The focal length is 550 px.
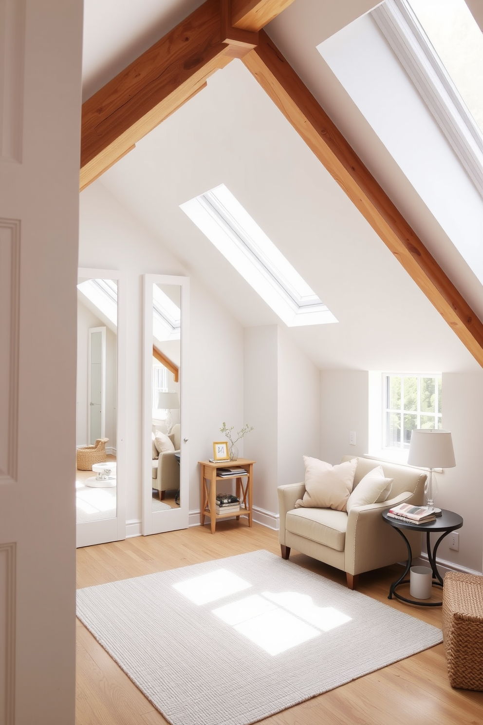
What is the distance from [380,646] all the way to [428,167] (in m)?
2.53

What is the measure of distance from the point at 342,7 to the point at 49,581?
243 centimetres

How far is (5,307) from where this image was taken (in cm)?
124

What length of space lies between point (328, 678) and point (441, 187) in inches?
99.0

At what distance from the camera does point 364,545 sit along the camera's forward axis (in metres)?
3.64

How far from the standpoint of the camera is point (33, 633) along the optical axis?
4.14 feet

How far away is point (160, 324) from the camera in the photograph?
4.94 metres

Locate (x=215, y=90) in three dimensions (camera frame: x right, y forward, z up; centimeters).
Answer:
(-14, 311, 154)

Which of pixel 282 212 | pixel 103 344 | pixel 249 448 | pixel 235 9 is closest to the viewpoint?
pixel 235 9

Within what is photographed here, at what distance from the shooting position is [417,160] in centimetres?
279

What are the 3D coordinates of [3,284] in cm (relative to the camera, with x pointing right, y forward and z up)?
(-54, 124, 18)

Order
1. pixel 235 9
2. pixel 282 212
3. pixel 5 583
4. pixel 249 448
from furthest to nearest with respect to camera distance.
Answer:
pixel 249 448 > pixel 282 212 > pixel 235 9 > pixel 5 583

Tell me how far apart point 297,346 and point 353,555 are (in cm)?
215

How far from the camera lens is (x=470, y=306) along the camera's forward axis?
3264 millimetres

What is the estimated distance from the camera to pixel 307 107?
9.13 ft

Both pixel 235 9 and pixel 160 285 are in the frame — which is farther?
pixel 160 285

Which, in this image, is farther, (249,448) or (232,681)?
(249,448)

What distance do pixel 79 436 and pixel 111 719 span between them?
2348mm

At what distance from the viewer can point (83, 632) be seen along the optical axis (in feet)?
10.3

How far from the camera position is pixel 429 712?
2.41m

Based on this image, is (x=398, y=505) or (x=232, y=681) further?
(x=398, y=505)

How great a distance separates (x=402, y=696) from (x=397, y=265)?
2.31 metres

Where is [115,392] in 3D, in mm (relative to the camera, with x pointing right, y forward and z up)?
(-1070, 4652, -254)
